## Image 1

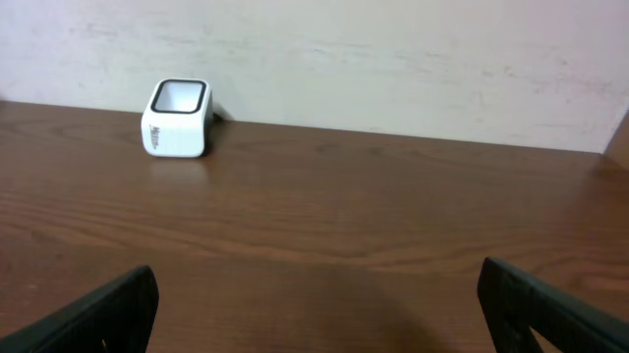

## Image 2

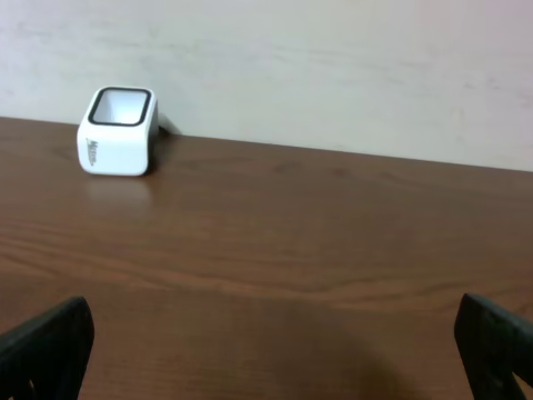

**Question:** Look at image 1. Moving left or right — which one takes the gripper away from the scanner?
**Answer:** Right.

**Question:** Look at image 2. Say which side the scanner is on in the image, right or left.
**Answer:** Left.

